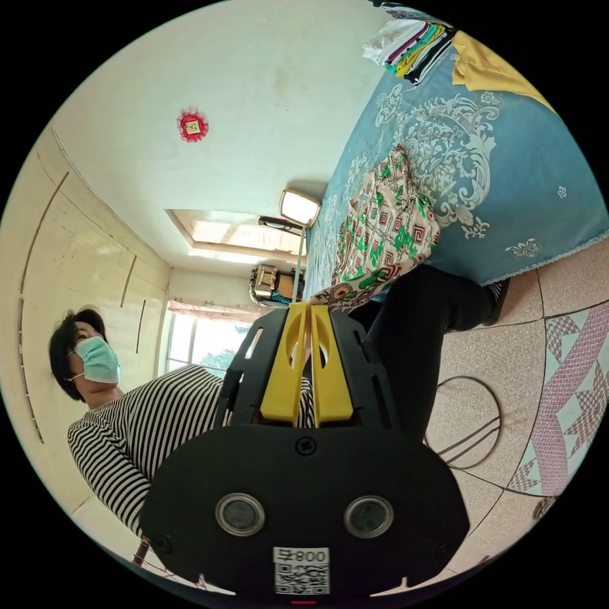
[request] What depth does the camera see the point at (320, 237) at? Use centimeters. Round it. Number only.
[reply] 168
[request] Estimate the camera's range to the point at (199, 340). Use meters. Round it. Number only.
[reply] 4.52
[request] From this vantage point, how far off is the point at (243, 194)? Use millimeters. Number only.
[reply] 1841
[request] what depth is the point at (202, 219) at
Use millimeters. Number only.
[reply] 2475
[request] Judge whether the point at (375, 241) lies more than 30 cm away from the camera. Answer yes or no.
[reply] Yes
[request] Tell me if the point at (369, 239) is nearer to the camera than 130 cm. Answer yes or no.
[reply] Yes
